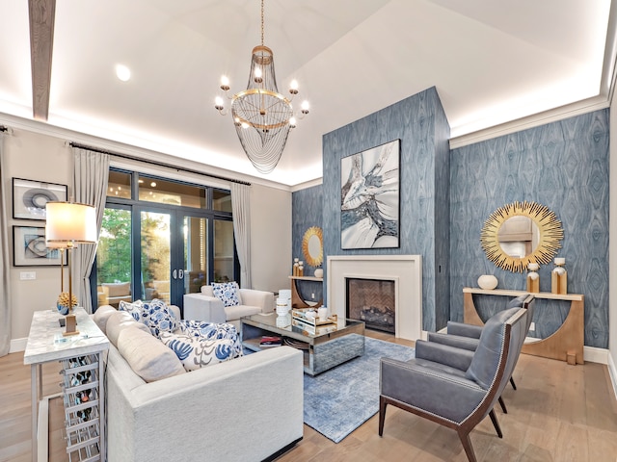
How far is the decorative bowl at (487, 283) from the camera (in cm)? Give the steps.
Endpoints: (477, 282), (498, 282)
True size ≈ 28.9 cm
Apparent size = 498 − 477 = 21 px
Focal length ≈ 290 px
Depth = focal length × true size ÷ apparent size = 290 × 28.9 ÷ 21 = 399.1 cm
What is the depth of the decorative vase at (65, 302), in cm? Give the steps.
Endpoints: (66, 291), (66, 315)
True size ≈ 17.5 cm
Apparent size = 315 − 291 = 24 px
Depth = focal length × true size ÷ apparent size = 290 × 17.5 ÷ 24 = 211.5 cm
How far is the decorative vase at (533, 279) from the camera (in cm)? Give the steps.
Endpoints: (532, 262), (533, 293)
True size ≈ 39.0 cm
Apparent size = √((533 − 532)² + (293 − 262)²) = 31 px
Depth = focal length × true size ÷ apparent size = 290 × 39.0 ÷ 31 = 364.8 cm
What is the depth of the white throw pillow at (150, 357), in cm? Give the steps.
Endpoints: (122, 329), (179, 374)
True size ≈ 37.5 cm
Apparent size = √((179 − 122)² + (374 − 329)²) = 73 px
Depth = focal length × true size ÷ apparent size = 290 × 37.5 ÷ 73 = 149.0 cm
